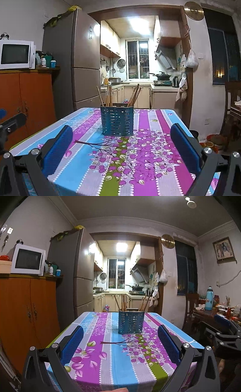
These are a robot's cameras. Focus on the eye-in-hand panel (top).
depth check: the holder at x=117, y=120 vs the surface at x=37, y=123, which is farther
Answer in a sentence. My answer is the surface at x=37, y=123.
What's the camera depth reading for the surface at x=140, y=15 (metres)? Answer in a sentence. Its depth is about 1.63 metres.
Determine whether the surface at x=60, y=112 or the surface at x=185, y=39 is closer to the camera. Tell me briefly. The surface at x=60, y=112.
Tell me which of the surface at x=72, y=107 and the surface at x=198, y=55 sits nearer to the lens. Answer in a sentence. The surface at x=72, y=107 is the nearer one.
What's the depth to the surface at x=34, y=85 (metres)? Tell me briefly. Around 0.88 metres.
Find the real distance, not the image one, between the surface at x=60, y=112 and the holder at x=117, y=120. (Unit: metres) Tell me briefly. About 1.00 metres apart.
